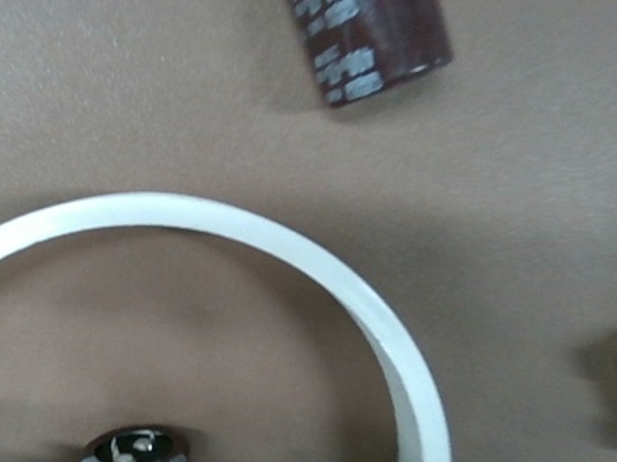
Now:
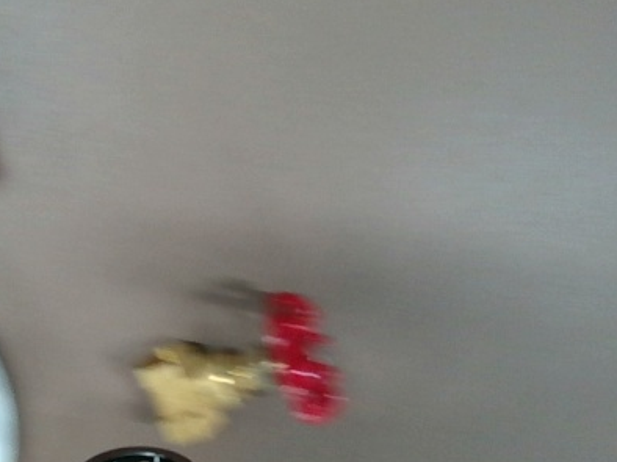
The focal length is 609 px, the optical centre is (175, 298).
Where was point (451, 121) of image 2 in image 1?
out of view
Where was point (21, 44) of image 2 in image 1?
out of view
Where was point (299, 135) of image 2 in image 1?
out of view
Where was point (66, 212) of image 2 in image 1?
[535, 139]
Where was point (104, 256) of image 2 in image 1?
[585, 204]
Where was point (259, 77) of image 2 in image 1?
out of view
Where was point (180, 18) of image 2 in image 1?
out of view
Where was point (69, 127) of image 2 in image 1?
[553, 5]
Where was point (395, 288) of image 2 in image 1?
out of view
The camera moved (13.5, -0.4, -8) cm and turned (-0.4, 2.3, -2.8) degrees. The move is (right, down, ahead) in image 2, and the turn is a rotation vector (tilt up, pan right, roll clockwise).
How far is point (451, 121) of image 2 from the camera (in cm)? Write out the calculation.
Same point in image 1: out of view, so can't triangulate
Depth by eye ≈ 23.9 cm
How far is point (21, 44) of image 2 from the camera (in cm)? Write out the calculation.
Same point in image 1: out of view, so can't triangulate
Depth by eye ≈ 22.9 cm
